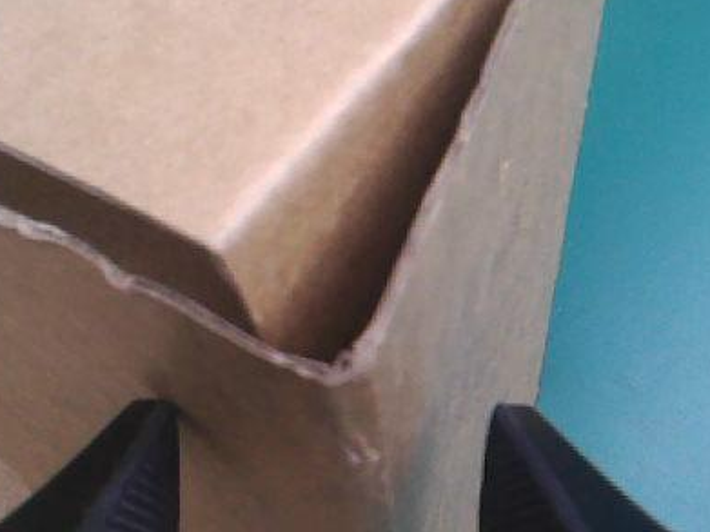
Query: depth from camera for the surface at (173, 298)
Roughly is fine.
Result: 98 millimetres
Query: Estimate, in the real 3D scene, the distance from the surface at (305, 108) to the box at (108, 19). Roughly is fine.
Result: 29 millimetres
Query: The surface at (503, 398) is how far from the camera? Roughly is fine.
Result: 203 millimetres
